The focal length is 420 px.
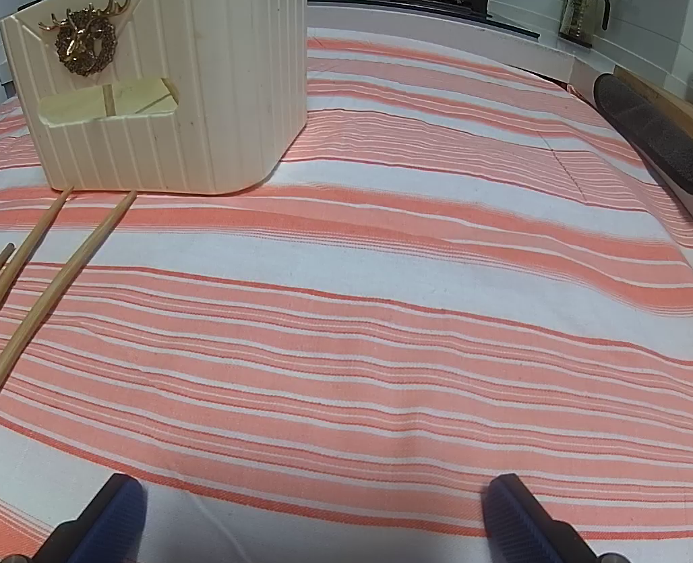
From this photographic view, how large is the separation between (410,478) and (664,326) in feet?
0.495

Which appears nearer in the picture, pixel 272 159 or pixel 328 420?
pixel 328 420

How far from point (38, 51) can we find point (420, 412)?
24.6 cm

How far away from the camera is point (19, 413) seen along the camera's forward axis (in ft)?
0.351

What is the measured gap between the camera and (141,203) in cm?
19.8

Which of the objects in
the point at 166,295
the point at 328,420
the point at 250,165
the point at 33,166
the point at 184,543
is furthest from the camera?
the point at 33,166

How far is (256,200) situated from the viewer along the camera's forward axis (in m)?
0.200

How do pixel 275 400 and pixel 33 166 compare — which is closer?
pixel 275 400

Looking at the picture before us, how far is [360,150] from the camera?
245 mm

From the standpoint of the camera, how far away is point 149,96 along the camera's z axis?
0.590 ft

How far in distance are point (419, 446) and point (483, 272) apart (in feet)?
0.284

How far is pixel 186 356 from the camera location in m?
0.131

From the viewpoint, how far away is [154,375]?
125 mm

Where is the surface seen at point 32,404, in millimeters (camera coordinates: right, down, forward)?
(-111, 39, 111)

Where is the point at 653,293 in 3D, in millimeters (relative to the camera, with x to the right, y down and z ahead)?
(159, -2, 171)

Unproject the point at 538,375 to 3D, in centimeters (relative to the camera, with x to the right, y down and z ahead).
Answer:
(7.0, 3.1, 13.5)

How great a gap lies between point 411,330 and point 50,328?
14.3 cm

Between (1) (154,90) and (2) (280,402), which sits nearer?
(2) (280,402)

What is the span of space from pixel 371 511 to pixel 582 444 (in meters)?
0.076

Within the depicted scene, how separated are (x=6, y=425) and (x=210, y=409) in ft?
0.262

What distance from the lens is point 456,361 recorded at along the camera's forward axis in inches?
5.42

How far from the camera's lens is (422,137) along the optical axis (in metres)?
0.265

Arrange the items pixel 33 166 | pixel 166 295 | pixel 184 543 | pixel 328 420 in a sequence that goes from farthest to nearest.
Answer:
1. pixel 33 166
2. pixel 166 295
3. pixel 328 420
4. pixel 184 543
